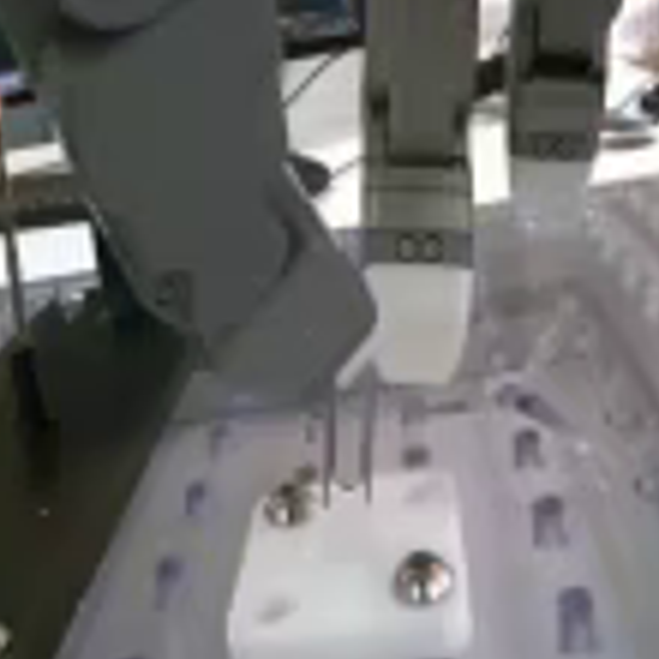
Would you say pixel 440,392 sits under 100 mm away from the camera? No
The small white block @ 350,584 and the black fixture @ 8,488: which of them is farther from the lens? The black fixture
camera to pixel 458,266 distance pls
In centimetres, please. 14.3 cm
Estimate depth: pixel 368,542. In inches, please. 5.8 in
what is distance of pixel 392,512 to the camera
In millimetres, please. 154 mm
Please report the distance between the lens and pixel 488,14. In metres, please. 0.982 m
